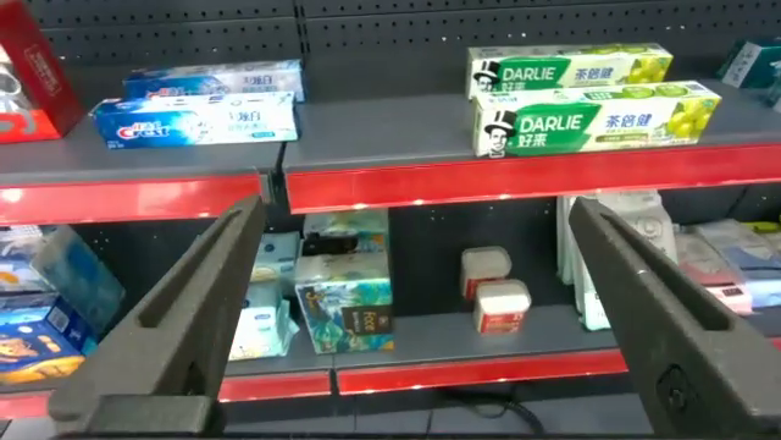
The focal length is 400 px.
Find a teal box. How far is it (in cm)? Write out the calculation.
Location: (749, 71)
Opposite edges: (749, 39), (749, 87)
Apparent size = 87 - 39 = 48 px
Real size ≈ 5.4 cm
Distance from the camera = focal length × real size / apparent size = 400 × 5.4 / 48 = 45.0 cm
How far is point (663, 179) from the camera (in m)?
0.39
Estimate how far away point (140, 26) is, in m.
0.57
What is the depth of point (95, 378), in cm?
6.9
